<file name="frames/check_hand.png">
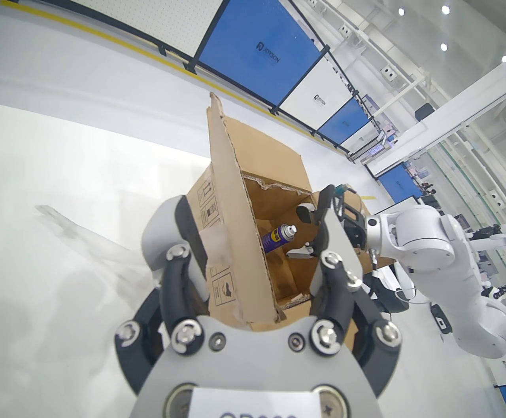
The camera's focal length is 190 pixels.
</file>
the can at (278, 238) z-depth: 1.5 ft.
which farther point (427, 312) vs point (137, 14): Point (427, 312).
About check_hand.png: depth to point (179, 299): 0.2 ft.
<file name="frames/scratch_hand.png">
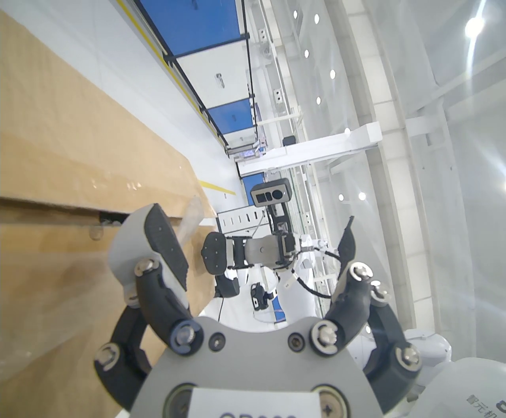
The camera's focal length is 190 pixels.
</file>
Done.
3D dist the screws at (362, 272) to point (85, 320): 0.5 ft.
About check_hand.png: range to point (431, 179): 17.9 ft.
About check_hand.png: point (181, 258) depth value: 0.3 ft.
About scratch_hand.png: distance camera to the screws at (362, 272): 0.3 ft.
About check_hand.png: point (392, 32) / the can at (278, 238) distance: 22.7 ft.
